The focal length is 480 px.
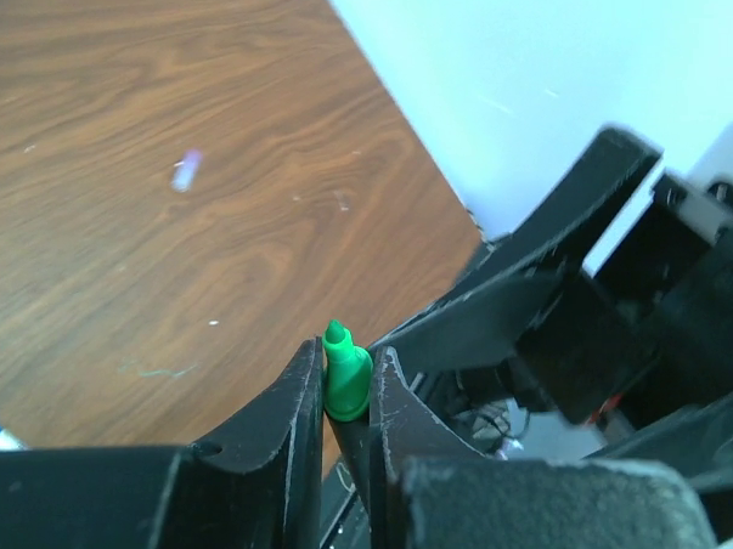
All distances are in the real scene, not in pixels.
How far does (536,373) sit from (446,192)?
52.8cm

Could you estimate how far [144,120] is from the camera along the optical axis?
39.5 centimetres

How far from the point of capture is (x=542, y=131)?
660 millimetres

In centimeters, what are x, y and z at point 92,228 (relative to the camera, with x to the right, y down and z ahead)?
(-19.5, -3.3, 34.0)

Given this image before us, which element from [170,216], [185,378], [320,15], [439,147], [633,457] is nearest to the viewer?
[633,457]

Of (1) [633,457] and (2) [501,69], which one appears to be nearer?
(1) [633,457]

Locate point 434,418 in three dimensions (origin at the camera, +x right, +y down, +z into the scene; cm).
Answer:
(1.3, 2.7, 8.9)

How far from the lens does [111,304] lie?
332mm

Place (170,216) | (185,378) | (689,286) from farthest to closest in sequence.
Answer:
(170,216), (185,378), (689,286)

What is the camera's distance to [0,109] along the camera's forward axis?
0.33m

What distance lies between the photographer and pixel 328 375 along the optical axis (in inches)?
5.25

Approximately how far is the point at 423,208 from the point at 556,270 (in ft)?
1.57

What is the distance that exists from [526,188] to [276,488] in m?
0.72

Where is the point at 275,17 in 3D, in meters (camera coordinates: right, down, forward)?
(-0.107, -0.303, 0.556)

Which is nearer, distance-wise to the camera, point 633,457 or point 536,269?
point 633,457

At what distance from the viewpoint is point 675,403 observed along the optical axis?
15.7 cm

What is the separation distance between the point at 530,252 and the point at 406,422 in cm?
9.5

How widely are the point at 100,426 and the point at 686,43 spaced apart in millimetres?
687

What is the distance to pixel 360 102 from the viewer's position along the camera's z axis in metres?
0.62

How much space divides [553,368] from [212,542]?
164 mm

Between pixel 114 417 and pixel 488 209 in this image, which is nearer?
pixel 114 417

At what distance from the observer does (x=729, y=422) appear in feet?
0.37

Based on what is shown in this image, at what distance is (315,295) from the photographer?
46.0cm
